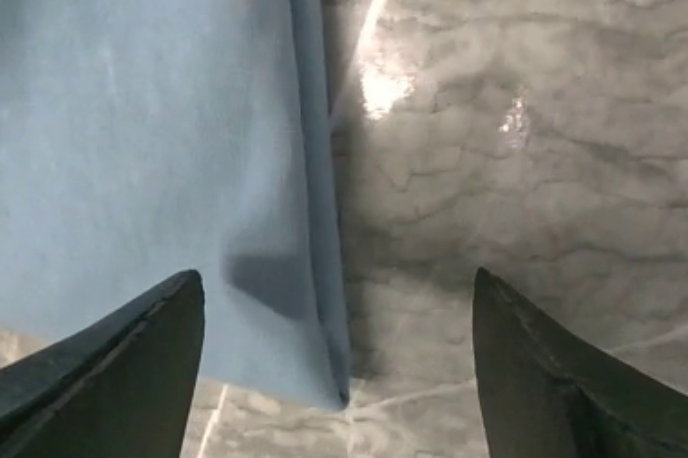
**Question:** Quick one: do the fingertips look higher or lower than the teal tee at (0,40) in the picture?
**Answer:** lower

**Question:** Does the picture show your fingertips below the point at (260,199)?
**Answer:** yes

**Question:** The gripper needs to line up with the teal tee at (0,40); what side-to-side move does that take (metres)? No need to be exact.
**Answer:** left: 0.08

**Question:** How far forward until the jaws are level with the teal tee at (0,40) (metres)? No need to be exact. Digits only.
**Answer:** 0.05

